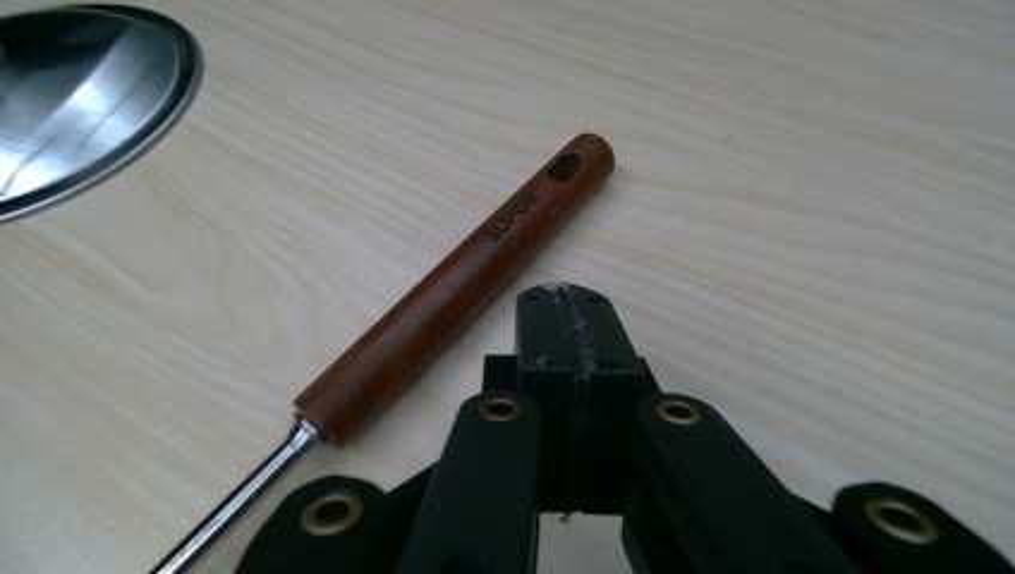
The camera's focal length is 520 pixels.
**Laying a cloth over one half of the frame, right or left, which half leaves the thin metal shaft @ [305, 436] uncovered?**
right

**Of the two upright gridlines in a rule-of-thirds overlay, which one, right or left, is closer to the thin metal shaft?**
left

